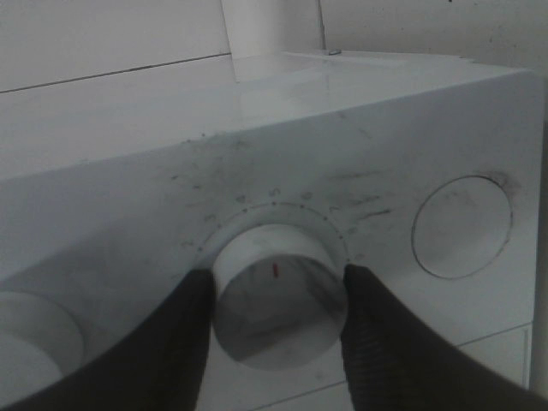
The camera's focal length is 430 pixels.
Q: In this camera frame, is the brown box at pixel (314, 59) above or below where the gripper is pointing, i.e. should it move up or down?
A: Can't see any brown box.
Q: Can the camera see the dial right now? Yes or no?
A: Yes.
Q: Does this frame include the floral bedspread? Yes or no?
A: No.
